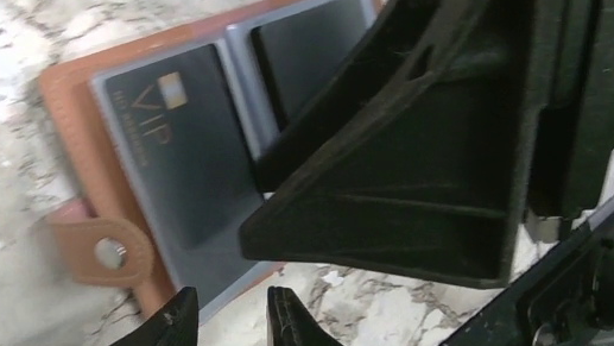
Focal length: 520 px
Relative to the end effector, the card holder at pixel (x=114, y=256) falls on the left.
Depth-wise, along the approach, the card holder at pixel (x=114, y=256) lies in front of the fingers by 1.8 cm.
